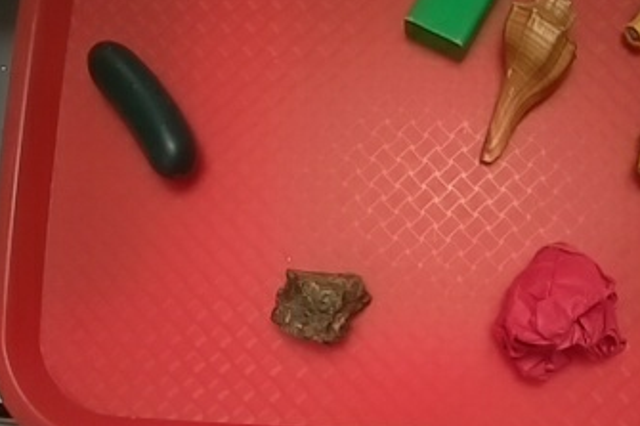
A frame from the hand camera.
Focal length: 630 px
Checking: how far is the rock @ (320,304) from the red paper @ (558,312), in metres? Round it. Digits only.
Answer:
0.10
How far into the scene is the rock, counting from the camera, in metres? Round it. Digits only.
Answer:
0.26
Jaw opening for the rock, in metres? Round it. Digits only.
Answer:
0.04
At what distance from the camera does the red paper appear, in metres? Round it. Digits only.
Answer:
0.24
